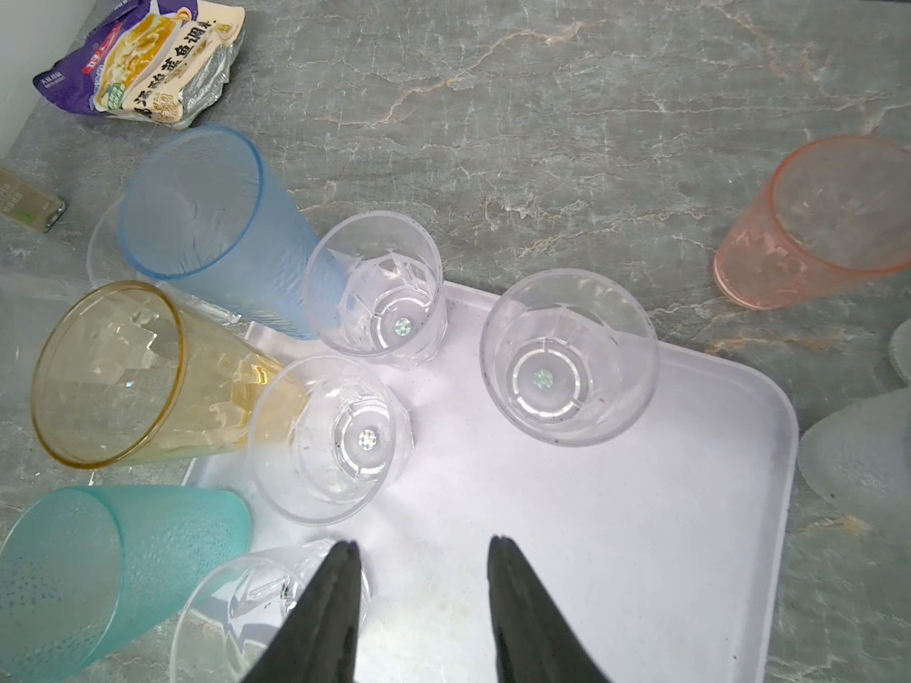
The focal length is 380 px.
Across and up/down, how far is the tall frosted blue tumbler at (x=253, y=240) from where the TCP is pointing, in centimetres? Answer: 8.4 cm to the left and 4.5 cm up
distance left right from fingers to the pale lavender rectangular plastic tray at (x=644, y=520), in centimetres? Answer: 13.9 cm to the right
From the tips of the fingers, how far forward along the approach axis is the tall frosted blue tumbler at (x=253, y=240), in centimetres? Answer: approximately 12.4 cm
Along the approach direction, how far must the gripper still advance to reach the pale lavender rectangular plastic tray at (x=644, y=520), in centimetres? Answer: approximately 10.7 cm
